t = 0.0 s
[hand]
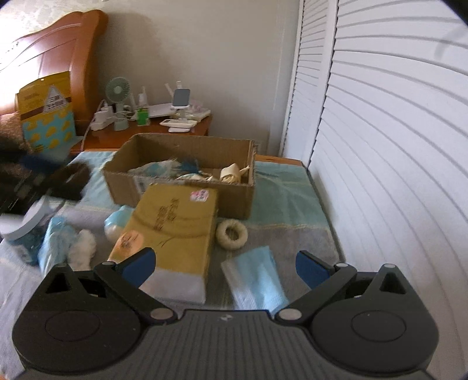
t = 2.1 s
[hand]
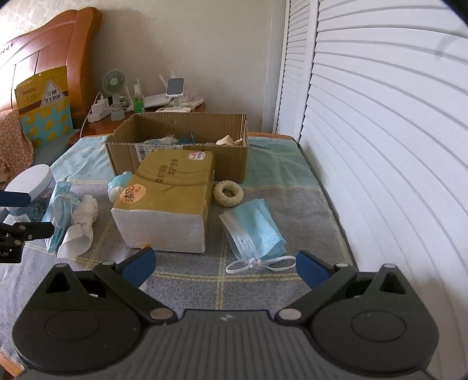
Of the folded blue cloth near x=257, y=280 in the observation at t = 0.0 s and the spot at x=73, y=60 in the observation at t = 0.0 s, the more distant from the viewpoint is the spot at x=73, y=60 in the observation at t = 0.0 s.
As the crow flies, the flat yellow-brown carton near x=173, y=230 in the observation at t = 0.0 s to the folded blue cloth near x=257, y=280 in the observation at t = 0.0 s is 9.8 cm.
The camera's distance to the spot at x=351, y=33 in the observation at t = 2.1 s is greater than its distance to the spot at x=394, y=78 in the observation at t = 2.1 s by 6.0 cm.
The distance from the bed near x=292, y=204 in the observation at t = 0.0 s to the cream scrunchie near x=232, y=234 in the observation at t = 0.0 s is 11.8 cm.
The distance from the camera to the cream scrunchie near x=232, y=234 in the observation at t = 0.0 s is 29.2 cm.
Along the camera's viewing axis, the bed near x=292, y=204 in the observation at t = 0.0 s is 34.3 cm out.
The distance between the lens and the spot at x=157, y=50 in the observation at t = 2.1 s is 78.4 cm.
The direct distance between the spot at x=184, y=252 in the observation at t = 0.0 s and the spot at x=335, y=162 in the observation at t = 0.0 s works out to 28.8 cm.
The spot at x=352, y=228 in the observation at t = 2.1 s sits 24.9 cm from the camera.
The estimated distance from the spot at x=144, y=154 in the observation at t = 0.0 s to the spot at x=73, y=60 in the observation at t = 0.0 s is 75.8 cm.
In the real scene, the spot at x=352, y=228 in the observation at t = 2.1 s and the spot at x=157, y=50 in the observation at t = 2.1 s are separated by 101.7 cm, point to point.
